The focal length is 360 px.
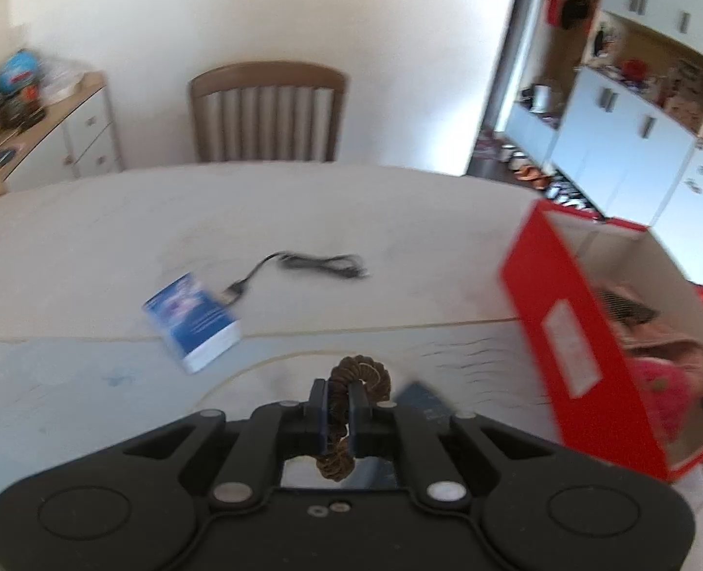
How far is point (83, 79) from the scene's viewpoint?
2.446 ft

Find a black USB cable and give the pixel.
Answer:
(310,265)

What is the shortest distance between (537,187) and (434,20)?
5.716ft

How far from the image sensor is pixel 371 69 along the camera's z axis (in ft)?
3.290

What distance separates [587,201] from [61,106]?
2.717 metres

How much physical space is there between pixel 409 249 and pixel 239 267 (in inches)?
7.33

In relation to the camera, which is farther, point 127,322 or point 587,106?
point 587,106

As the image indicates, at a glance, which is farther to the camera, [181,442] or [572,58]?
[572,58]

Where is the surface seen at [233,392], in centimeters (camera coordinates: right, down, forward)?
(-9.1, 8.2, 26.3)

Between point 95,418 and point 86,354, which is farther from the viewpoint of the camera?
point 86,354

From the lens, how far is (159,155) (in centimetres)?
106.1

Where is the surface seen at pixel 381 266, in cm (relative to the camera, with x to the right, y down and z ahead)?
(3.2, -2.1, 38.1)

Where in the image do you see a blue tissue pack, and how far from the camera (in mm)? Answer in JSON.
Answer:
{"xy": [193, 322], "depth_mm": 269}

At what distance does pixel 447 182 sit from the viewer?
526 mm

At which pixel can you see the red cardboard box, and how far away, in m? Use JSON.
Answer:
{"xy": [578, 341], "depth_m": 0.253}

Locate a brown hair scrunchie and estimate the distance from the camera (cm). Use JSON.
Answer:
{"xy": [361, 373], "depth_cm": 13.7}

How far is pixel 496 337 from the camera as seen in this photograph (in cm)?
33.3

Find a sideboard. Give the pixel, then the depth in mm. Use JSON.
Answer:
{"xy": [57, 137], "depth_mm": 593}

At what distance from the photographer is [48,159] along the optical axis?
0.570 m

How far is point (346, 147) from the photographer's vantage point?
120.5 cm

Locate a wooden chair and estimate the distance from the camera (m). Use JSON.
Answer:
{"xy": [268, 113], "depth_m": 0.983}

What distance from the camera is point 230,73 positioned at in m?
0.830

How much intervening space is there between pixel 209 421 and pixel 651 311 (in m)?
0.422
